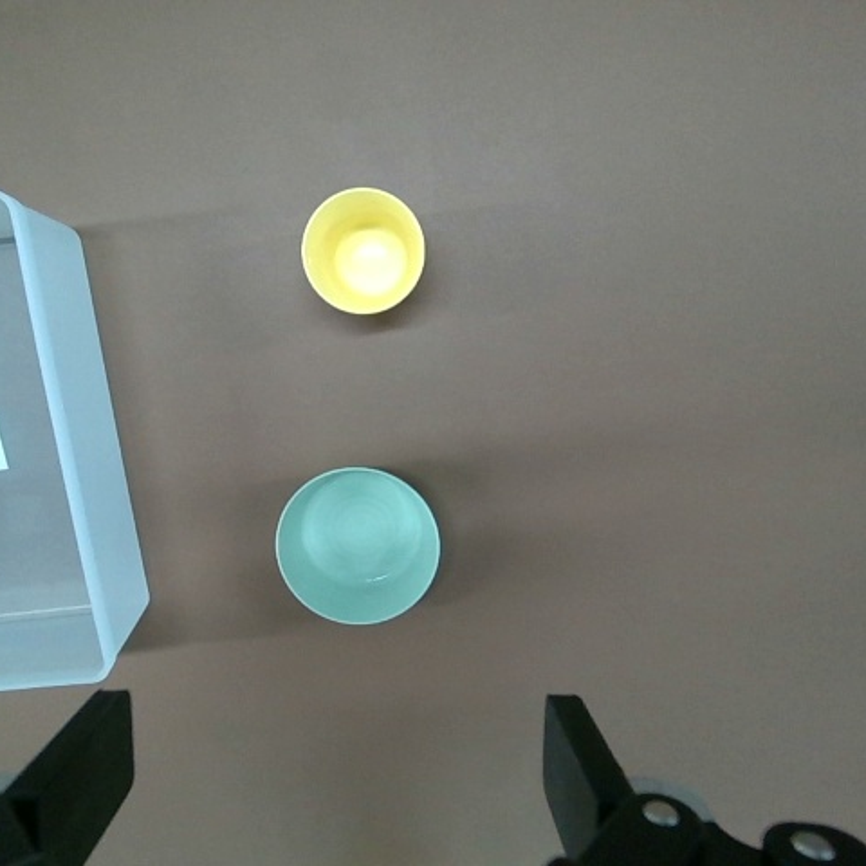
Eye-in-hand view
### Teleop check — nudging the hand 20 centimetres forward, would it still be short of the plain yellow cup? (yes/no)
yes

